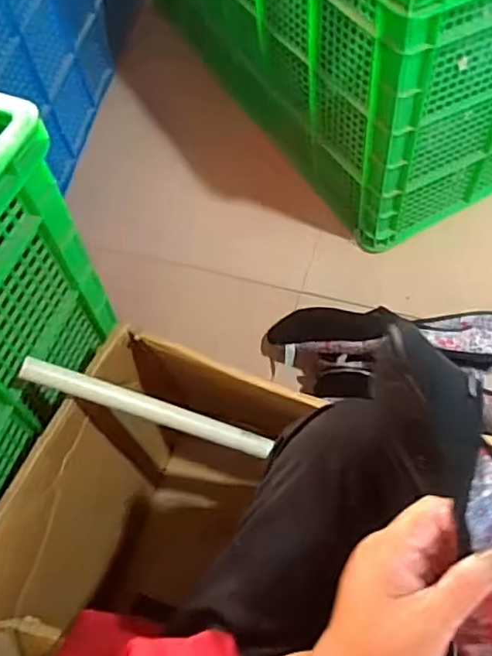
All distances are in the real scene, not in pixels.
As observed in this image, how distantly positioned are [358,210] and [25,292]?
2.014 ft

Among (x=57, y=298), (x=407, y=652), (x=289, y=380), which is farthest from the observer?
(x=289, y=380)

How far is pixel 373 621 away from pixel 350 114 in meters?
0.818

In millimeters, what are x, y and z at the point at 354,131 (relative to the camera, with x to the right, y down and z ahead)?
(184, -331, 981)

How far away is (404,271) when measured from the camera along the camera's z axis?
1.106 metres

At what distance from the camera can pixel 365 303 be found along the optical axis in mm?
1084

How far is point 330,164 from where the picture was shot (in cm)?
109.5

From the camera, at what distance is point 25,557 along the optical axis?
0.703m

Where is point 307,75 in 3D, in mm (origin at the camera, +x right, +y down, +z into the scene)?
(107, -430, 998)

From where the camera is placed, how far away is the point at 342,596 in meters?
0.355

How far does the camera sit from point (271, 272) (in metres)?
1.089

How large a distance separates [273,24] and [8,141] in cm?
60.3

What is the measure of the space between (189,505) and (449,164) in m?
0.701

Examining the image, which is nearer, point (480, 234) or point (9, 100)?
point (9, 100)

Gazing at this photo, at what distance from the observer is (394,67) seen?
30.69 inches

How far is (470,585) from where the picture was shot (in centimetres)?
32.9

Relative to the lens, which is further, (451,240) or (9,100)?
(451,240)

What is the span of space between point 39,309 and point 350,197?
604 millimetres

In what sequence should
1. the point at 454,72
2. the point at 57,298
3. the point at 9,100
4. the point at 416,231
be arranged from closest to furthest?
the point at 9,100
the point at 57,298
the point at 454,72
the point at 416,231

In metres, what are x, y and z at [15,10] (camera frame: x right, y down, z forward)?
(-0.370, -0.522, 1.018)

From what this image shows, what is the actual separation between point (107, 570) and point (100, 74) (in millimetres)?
1026

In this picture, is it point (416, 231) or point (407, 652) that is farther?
point (416, 231)

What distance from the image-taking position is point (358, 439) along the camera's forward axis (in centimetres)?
47.2
